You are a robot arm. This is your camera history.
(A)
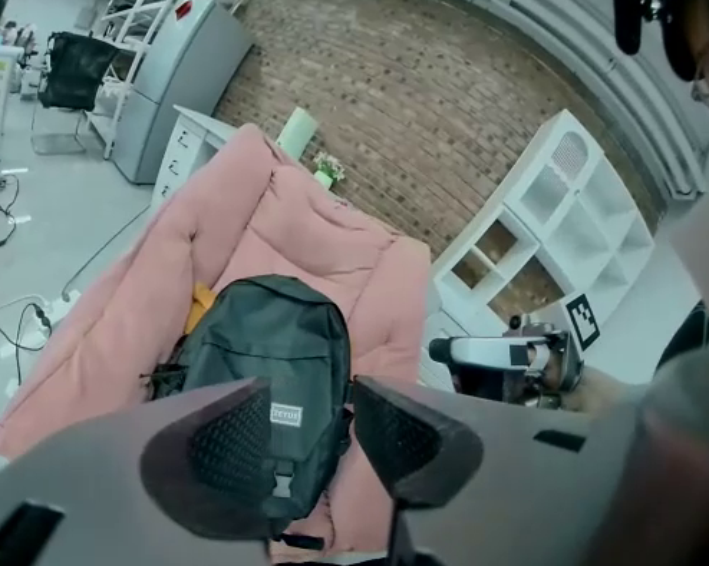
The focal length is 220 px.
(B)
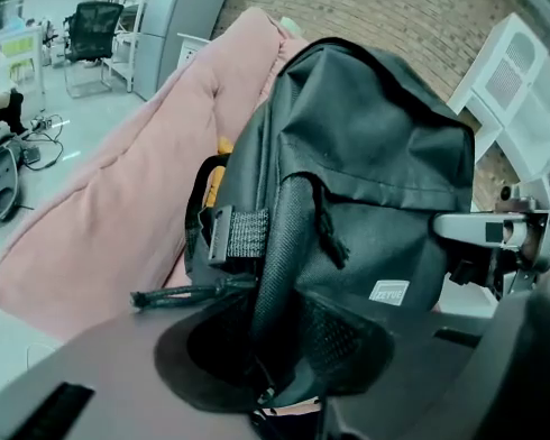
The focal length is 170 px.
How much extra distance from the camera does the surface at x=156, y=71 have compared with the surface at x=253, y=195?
869 mm
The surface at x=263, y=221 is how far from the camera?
101 mm
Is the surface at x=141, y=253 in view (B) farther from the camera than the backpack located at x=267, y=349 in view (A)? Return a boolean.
false
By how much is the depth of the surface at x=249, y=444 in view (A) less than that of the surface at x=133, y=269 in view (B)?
58 mm
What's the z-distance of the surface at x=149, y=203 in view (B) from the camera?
165 mm
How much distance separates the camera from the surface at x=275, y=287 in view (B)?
95 mm
